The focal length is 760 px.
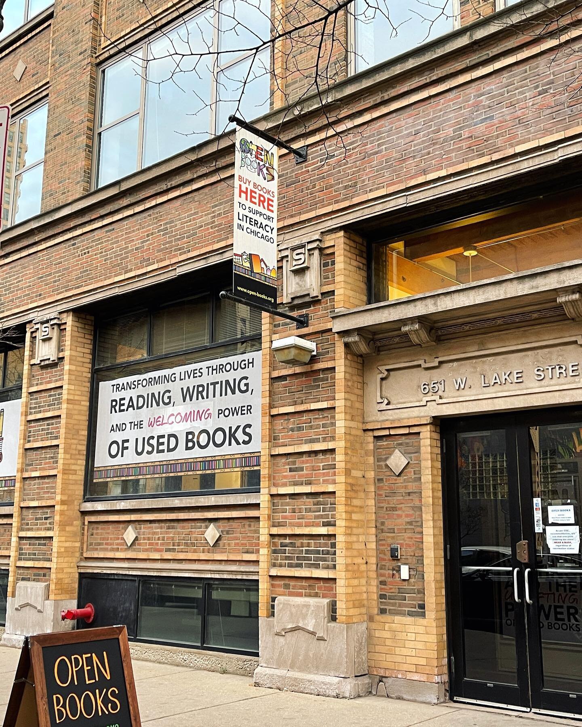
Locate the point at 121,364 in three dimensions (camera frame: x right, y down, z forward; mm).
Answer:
(-2573, 22, 11547)

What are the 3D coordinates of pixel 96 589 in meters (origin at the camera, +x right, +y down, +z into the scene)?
(-2.82, 3.29, 11.01)

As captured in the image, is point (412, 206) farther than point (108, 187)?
No

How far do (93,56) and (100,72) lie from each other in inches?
10.4

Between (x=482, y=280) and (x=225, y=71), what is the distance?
18.6ft

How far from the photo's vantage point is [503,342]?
294 inches

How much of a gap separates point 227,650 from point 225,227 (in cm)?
526

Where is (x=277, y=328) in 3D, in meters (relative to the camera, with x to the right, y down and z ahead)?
(-0.16, -0.41, 8.98)

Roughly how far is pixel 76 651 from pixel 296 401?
13.1 ft

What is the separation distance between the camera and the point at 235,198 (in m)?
7.95

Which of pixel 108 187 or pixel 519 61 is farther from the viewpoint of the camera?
pixel 108 187

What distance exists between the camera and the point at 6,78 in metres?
14.8

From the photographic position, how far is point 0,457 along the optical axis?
13117 mm

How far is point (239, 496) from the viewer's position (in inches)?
370

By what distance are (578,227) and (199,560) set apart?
6013mm

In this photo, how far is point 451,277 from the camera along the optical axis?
318 inches

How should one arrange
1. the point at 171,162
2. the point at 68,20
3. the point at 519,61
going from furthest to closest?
the point at 68,20, the point at 171,162, the point at 519,61

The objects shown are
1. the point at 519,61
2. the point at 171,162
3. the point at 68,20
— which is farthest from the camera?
the point at 68,20

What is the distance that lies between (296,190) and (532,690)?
590cm

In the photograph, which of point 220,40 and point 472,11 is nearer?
point 472,11

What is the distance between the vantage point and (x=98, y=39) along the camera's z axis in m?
12.8

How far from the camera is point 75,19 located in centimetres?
1314

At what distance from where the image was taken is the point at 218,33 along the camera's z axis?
1097 centimetres
